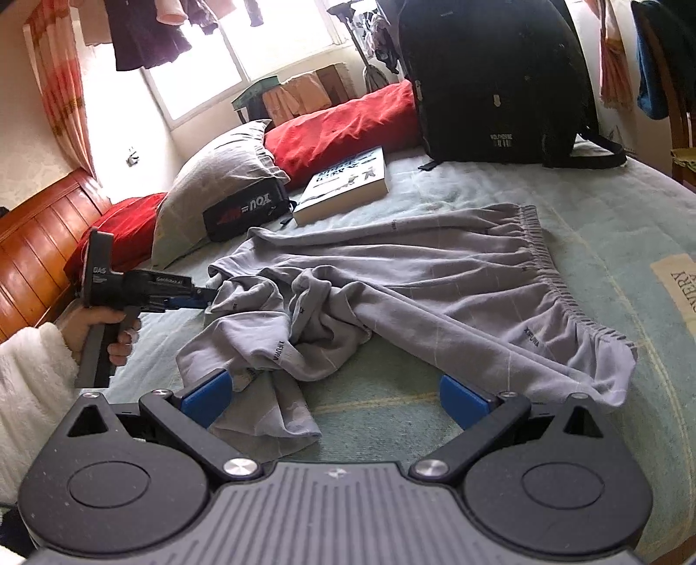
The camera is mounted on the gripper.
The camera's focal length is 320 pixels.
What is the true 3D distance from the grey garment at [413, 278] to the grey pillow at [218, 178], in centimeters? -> Just about 63.1 cm.
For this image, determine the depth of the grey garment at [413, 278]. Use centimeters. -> The grey garment at [413, 278] sits about 30.3 cm away.
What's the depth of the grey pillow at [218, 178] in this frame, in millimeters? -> Roughly 731 mm from the viewpoint.
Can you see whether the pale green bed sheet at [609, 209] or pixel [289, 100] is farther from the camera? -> Probably pixel [289, 100].
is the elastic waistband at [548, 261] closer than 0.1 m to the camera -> No.
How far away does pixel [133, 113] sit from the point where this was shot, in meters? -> Somewhere near 1.828 m.
